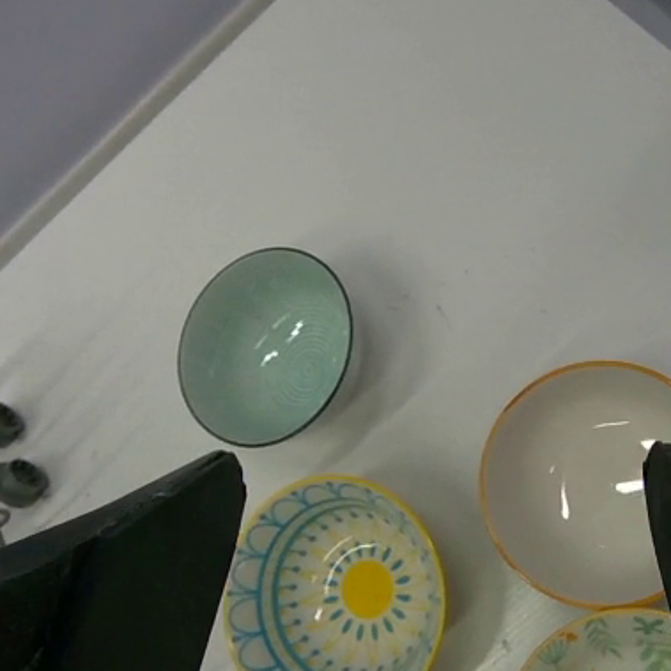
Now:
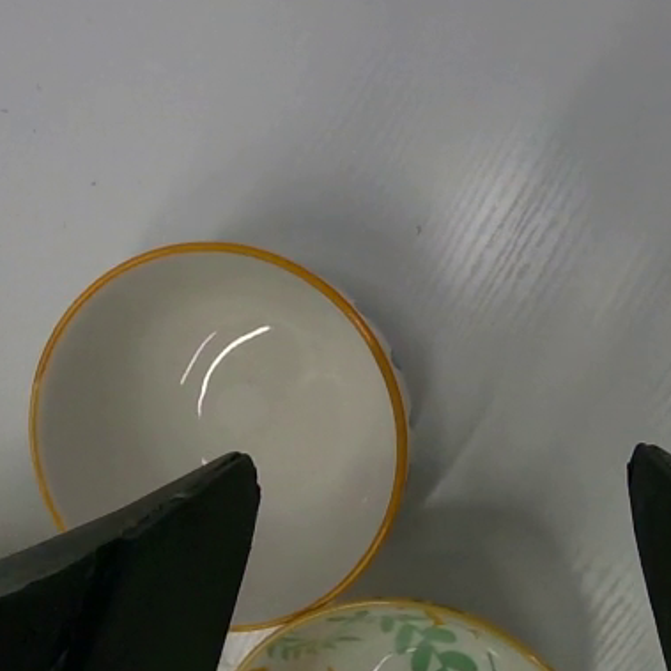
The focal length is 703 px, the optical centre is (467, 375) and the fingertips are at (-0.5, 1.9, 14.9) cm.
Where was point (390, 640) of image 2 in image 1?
[641, 668]
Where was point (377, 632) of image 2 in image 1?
[635, 658]
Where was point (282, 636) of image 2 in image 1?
[600, 617]
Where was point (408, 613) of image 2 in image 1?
[668, 650]
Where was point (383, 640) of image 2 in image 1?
[636, 665]
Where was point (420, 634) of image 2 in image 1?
out of view
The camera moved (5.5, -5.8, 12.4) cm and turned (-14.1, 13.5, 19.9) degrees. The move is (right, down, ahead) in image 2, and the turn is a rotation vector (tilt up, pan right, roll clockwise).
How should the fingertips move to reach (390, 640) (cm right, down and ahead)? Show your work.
In image 1: (641, 668)
Lens distortion: small
Without the rotation = (641, 668) rotated by (14.1, -13.5, -19.9) degrees = (521, 435)
Parallax in y = 435 − 640 = -205 px
Pixels from centre = 435 − 375 = 60 px
Depth = (focal length × move down − pixels from centre × move ahead) / parallax = (703 × (-5.8) − 60 × 12.4) / (-205) = (-4077.4 − 744) / (-205) = -4821.4 / (-205) = 23.5 cm
Right of the camera = (x − centre x) × depth / focal length = (390 − 467) × 23.5 / 703 = -2.6 cm
Down from the camera = (y − centre y) × depth / focal length = (640 − 375) × 23.5 / 703 = 8.9 cm
From the fingertips = (right, down, depth) − fingertips = (-2.6, 8.9, 23.5) − (-0.5, 1.9, 14.9) = (-2.1, 7.0, 8.6) cm
Between the fingers? no
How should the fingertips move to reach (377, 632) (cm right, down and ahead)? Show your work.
In image 1: (635, 658)
Lens distortion: small
Without the rotation = (635, 658) rotated by (14.1, -13.5, -19.9) degrees = (514, 429)
Parallax in y = 429 − 632 = -203 px
Pixels from centre = 429 − 375 = 54 px
Depth = (focal length × move down − pixels from centre × move ahead) / parallax = (703 × (-5.8) − 54 × 12.4) / (-203) = (-4077.4 − 669.6) / (-203) = -4747 / (-203) = 23.4 cm
Right of the camera = (x − centre x) × depth / focal length = (377 − 467) × 23.4 / 703 = -3.0 cm
Down from the camera = (y − centre y) × depth / focal length = (632 − 375) × 23.4 / 703 = 8.6 cm
From the fingertips = (right, down, depth) − fingertips = (-3.0, 8.6, 23.4) − (-0.5, 1.9, 14.9) = (-2.5, 6.7, 8.5) cm
Between the fingers? no
